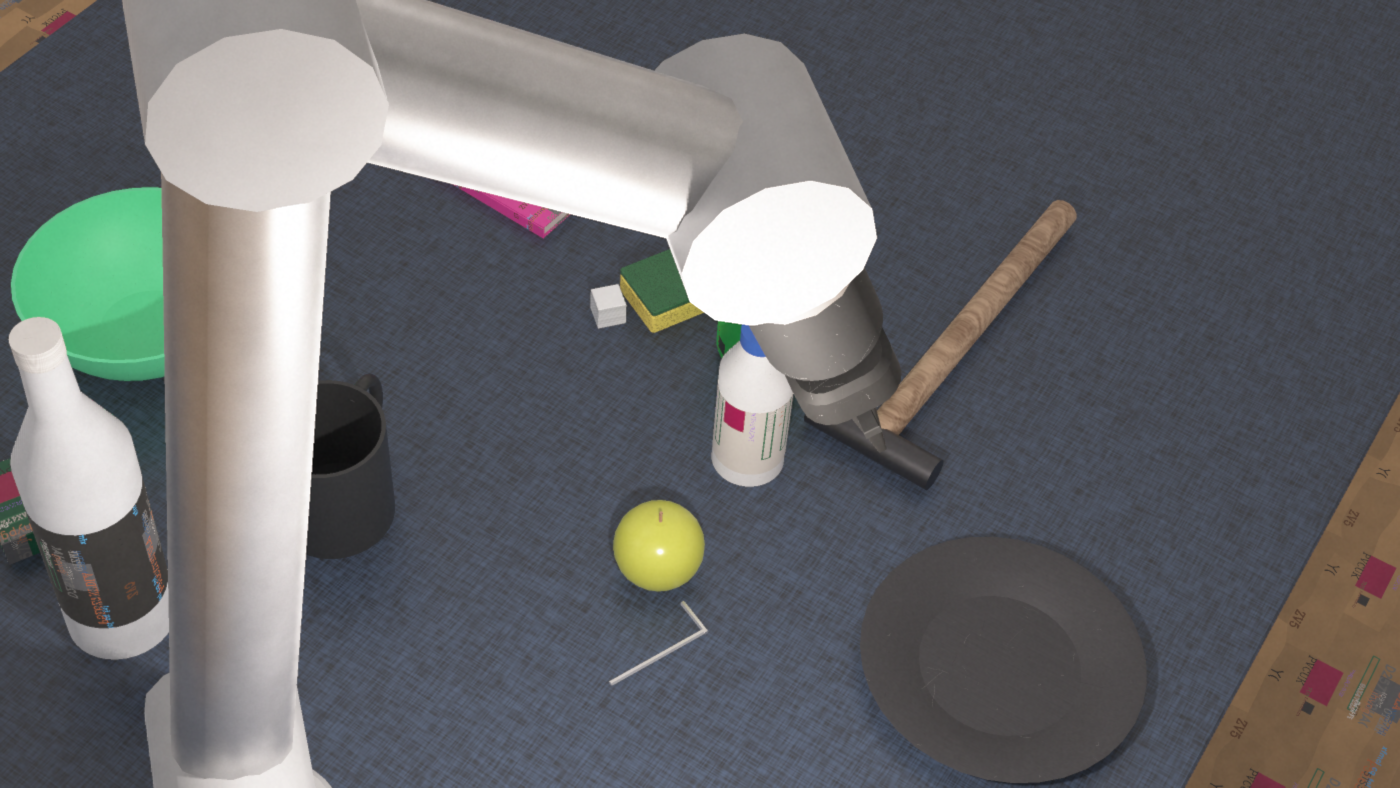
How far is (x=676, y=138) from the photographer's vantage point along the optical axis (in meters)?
0.87

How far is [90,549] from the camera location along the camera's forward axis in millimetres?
1294

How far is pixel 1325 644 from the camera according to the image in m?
2.48

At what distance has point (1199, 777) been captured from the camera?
7.729 ft

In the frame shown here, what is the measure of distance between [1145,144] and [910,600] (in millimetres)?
558

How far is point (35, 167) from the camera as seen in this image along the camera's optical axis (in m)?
1.70

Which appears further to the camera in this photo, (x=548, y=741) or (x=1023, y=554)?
(x=1023, y=554)

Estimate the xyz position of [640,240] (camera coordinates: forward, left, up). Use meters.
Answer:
(1.677, 0.050, 0.129)

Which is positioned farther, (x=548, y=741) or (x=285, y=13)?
(x=548, y=741)

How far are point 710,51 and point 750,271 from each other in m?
0.11

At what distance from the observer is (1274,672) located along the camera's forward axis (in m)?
2.45

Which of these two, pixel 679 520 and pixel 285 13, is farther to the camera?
pixel 679 520

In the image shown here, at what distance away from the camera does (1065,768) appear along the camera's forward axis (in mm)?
1361

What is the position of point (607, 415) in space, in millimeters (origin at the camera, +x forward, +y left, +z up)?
(1556, 72, -17)

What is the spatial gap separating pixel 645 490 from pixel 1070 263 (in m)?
0.43

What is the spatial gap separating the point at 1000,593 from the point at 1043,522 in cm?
8.0

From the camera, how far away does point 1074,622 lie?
4.747 feet
